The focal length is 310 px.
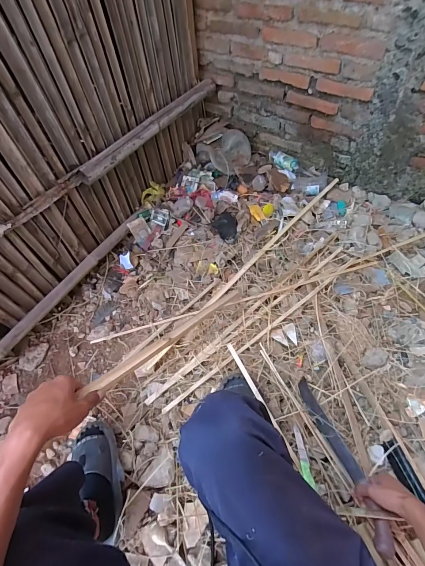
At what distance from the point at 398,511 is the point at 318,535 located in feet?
1.041

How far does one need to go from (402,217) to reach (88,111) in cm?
125.3

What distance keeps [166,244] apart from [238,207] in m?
0.345

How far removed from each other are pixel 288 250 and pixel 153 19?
948 millimetres

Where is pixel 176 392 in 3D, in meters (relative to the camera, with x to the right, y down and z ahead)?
(-0.115, 0.346, 0.991)

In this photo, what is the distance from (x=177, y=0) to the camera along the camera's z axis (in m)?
1.147

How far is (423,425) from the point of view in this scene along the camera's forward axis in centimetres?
87.8

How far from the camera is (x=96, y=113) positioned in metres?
1.046

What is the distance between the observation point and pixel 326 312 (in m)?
1.090

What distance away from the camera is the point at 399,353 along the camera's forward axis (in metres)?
1.002

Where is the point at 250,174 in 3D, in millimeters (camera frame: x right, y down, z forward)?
(173, -499, 1437)

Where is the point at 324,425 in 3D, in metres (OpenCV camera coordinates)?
(0.296, 0.375, 0.825)

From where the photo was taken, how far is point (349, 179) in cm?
140.1

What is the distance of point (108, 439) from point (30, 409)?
1.851 ft

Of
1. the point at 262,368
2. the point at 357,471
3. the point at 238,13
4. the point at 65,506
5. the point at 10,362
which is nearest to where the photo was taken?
the point at 65,506

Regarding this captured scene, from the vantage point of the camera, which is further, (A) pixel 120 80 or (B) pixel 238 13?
(B) pixel 238 13

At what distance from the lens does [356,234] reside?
4.059ft

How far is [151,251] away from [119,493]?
0.850 metres

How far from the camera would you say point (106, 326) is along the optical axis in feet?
3.786

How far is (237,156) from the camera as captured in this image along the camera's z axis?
4.927 ft

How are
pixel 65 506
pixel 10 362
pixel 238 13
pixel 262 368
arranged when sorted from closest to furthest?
pixel 65 506
pixel 262 368
pixel 10 362
pixel 238 13

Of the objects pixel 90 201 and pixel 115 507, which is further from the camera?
pixel 90 201
